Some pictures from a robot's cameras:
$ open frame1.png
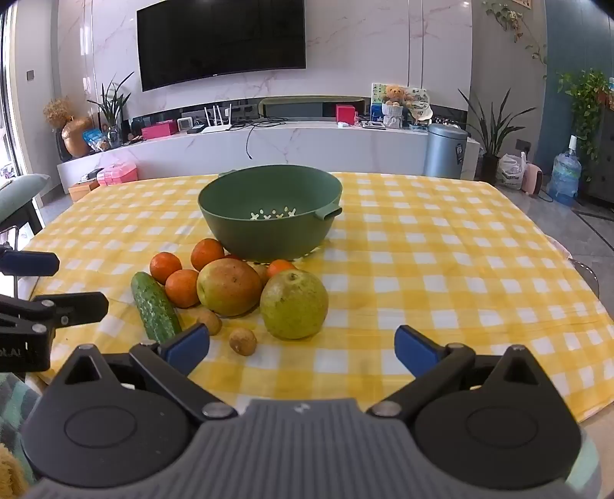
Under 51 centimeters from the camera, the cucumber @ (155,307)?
Yes
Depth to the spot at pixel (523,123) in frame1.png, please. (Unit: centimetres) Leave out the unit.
160.8
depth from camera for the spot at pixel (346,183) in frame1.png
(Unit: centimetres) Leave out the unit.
60.3
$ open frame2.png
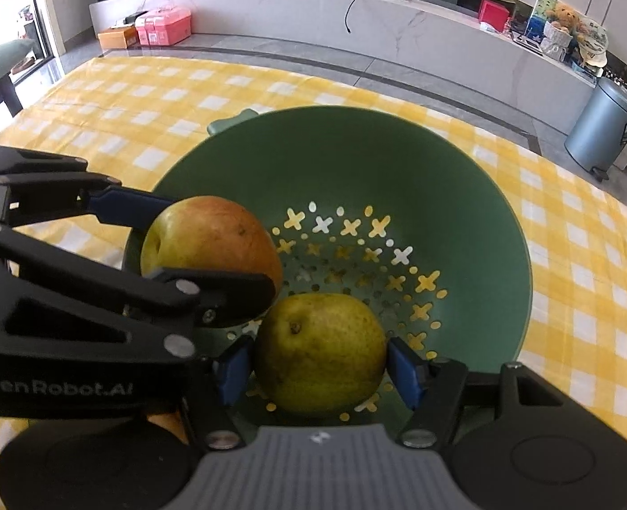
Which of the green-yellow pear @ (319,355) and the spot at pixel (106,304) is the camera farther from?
green-yellow pear @ (319,355)
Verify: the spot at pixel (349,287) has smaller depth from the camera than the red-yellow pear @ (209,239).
No
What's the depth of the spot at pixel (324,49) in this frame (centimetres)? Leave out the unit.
137.6
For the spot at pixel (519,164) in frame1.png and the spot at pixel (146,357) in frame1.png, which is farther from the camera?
spot at pixel (519,164) in frame1.png
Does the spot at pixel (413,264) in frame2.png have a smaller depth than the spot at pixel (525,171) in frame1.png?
Yes
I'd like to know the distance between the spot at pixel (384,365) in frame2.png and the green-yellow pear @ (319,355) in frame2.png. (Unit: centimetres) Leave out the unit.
3.1
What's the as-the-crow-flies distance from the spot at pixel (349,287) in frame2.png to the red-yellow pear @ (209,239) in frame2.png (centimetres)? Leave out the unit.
12.1
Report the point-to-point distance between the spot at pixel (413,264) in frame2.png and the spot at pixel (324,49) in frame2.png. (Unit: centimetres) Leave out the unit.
151.7
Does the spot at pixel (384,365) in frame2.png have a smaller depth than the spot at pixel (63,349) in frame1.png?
Yes
